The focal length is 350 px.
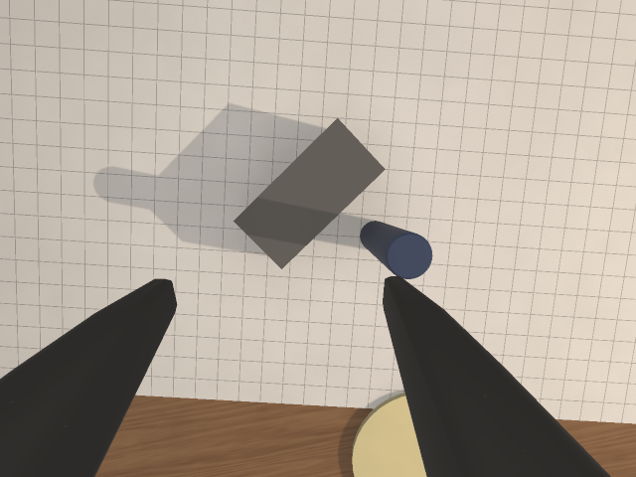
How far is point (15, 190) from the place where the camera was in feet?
0.734

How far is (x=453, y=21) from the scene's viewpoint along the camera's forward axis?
0.707ft

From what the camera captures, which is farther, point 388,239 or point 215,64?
point 215,64

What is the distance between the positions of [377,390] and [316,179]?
14.9cm

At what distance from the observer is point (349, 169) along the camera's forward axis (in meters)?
0.190

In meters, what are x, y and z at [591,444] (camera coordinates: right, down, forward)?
(0.192, 0.144, 0.248)

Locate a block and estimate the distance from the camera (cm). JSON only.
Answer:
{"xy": [309, 194], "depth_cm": 19.2}

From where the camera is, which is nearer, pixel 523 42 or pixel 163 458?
pixel 523 42

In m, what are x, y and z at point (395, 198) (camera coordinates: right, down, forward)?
(0.049, -0.026, 0.227)

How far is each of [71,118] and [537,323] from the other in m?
0.327

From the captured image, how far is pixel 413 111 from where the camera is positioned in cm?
22.1

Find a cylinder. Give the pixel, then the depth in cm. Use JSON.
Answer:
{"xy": [397, 248], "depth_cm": 14.6}

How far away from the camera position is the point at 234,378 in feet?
0.783

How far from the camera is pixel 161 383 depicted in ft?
0.783

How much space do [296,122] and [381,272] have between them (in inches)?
4.32

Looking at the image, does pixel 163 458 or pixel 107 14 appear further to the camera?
pixel 163 458

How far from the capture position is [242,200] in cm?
22.6

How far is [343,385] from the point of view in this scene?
0.240 meters

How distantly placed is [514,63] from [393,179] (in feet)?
0.334
